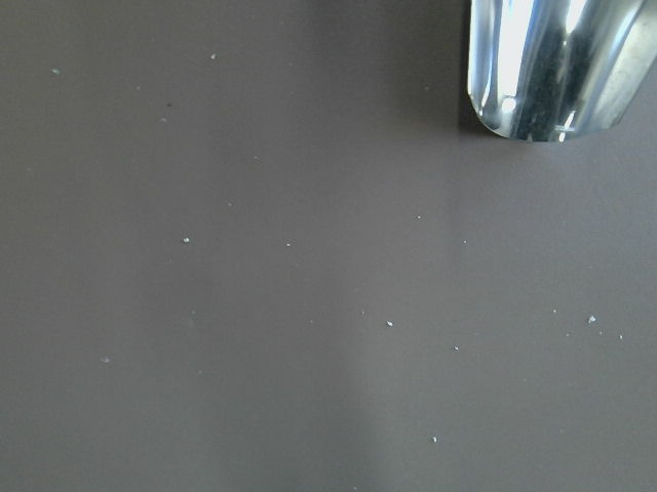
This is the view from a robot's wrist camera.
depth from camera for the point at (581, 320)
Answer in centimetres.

24.1 cm

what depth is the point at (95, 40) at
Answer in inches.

9.7 in

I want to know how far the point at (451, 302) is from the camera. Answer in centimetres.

24.7 cm

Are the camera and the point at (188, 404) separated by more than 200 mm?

Yep

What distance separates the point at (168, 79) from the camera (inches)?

9.6 in

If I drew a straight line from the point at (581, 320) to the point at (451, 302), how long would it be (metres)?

0.066 m

